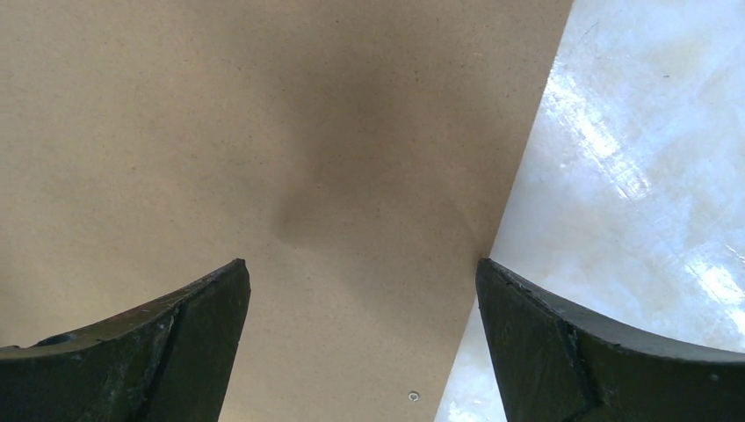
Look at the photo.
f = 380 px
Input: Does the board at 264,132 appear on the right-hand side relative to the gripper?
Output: no
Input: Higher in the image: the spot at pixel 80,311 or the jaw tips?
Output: the jaw tips
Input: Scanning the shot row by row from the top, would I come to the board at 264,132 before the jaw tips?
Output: yes
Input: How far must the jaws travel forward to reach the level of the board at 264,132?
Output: 44 mm
